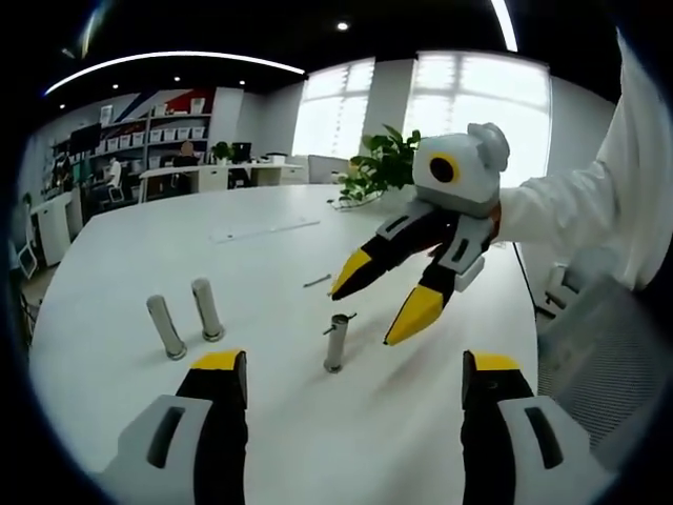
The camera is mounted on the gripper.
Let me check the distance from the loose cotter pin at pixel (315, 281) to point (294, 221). The distance of the loose cotter pin at pixel (315, 281) from point (294, 221) is about 29.6 centimetres.
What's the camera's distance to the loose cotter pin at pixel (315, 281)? The estimated depth of the loose cotter pin at pixel (315, 281) from the camera is 33.6 centimetres.
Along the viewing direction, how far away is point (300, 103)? Point (300, 103) sits 366.8 centimetres from the camera.
